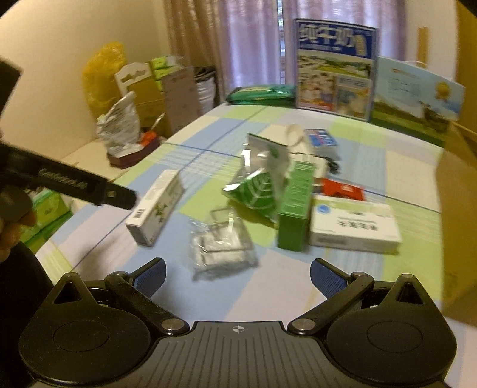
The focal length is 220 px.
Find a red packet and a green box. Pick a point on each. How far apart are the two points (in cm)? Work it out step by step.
Red packet: pixel (342, 187), depth ≈ 30.9 cm
Green box: pixel (296, 209), depth ≈ 23.1 cm
Offset in the image plane ≈ 10.0 cm
Depth offset = 30.9 - 23.1 = 7.8 cm
Straight-line distance = sqrt(offset in the image plane^2 + depth offset^2) = sqrt(10.0^2 + 7.8^2) = 12.7 cm
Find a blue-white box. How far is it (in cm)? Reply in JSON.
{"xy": [320, 138], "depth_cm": 40.3}
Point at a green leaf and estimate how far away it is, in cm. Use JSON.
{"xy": [259, 184], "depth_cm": 30.2}
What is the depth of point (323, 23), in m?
0.395
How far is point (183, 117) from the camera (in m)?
1.276
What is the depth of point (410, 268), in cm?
21.3
